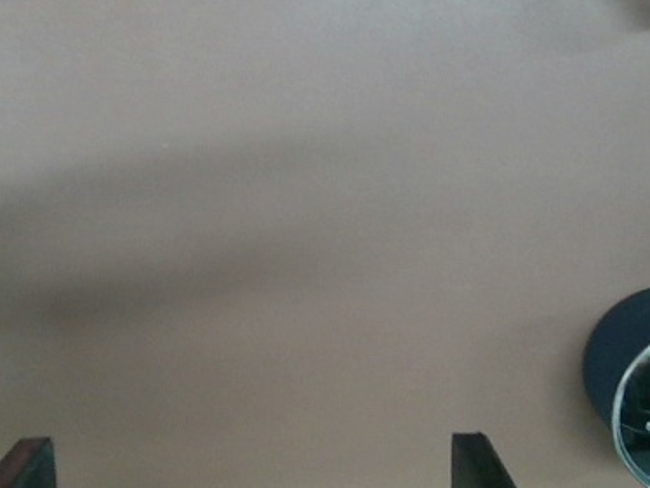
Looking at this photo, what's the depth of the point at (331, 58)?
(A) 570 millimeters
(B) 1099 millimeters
A
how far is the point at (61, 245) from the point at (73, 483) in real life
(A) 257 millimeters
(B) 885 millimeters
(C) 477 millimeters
A
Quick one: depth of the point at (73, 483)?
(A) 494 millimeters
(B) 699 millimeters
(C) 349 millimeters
B
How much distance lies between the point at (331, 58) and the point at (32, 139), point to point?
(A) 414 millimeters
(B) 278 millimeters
B
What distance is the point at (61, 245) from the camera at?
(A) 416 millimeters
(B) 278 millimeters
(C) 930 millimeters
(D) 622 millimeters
D
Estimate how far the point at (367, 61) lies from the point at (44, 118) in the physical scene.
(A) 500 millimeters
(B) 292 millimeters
B
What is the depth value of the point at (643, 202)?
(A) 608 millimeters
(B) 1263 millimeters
A
